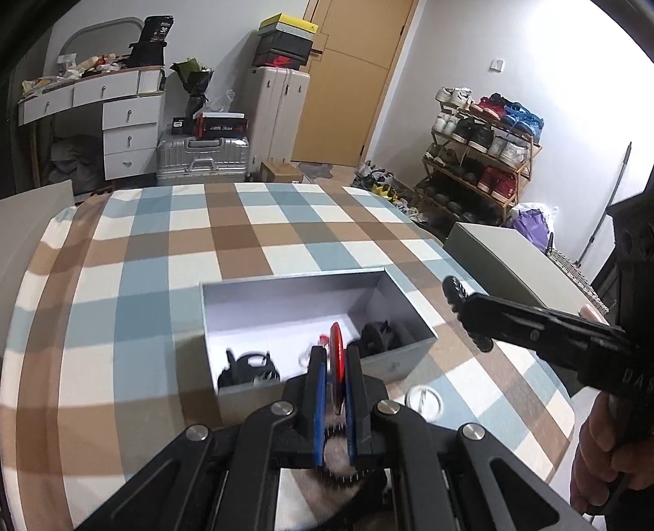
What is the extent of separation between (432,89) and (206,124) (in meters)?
1.70

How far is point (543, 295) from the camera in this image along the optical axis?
0.39m

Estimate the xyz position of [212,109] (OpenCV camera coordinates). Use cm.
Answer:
(-68.0, -94.4, 133.9)

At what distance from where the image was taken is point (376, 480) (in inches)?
6.08

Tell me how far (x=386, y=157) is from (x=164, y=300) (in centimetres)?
239.4

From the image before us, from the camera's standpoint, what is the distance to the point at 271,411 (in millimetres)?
74

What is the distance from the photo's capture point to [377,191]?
1.71 meters

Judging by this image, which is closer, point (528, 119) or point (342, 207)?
point (342, 207)

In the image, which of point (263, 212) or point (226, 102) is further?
point (226, 102)

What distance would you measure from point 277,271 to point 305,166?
2009 millimetres

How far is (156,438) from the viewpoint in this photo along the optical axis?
5.71 inches

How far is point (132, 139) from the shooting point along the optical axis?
110.2 cm

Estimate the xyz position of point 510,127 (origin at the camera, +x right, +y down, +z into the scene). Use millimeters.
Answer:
(941, -748, 1064)

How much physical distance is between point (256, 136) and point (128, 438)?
1.57 meters

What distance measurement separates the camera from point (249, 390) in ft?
0.48

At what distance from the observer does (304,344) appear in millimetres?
257

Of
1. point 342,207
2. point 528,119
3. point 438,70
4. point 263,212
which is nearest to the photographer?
point 263,212

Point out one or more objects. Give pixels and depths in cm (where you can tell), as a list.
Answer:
- checked cloth (156,260): 29.8 cm
- box (405,349): 19.9 cm
- red ring (337,353)
